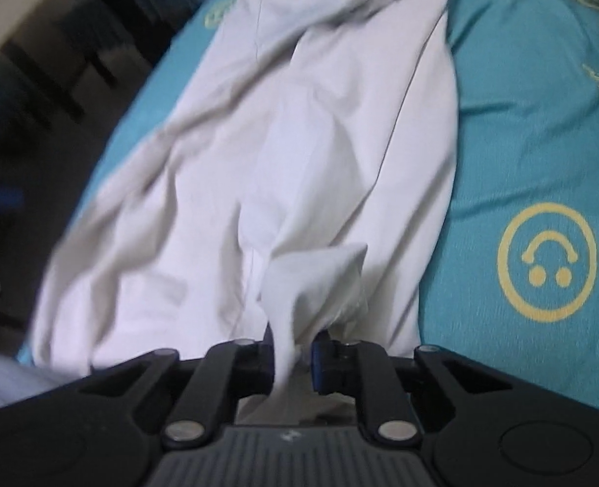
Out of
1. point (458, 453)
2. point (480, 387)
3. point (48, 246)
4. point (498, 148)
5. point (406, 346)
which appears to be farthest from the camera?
point (48, 246)

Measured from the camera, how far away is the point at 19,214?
128.7 cm

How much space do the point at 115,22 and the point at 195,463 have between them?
4.368ft

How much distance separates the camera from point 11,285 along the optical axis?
3.700 feet

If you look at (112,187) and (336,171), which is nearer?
(336,171)

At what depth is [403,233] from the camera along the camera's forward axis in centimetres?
20.3

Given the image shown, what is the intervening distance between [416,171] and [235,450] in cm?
20.0

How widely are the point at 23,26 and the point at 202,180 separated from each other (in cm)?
144.8

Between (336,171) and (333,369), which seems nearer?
(333,369)

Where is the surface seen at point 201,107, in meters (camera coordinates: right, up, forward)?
(-0.094, 0.130, 0.324)

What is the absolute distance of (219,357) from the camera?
8.7cm

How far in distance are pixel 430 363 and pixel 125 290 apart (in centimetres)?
25.4

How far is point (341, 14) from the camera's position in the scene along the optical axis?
0.298 meters

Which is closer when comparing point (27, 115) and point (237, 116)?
point (237, 116)

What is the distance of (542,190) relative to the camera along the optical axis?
20.5cm

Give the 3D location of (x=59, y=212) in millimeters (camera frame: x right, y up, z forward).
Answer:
(-899, 116, 1148)

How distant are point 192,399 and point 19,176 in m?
1.964

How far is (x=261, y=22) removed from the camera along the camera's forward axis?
0.334m

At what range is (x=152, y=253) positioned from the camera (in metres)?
0.276

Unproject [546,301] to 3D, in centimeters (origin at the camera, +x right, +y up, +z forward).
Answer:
(14.8, -3.5, 18.1)

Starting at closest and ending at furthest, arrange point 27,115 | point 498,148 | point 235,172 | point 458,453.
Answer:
point 458,453 < point 498,148 < point 235,172 < point 27,115

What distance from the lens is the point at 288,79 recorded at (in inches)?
11.70

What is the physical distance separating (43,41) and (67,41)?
15.8 cm
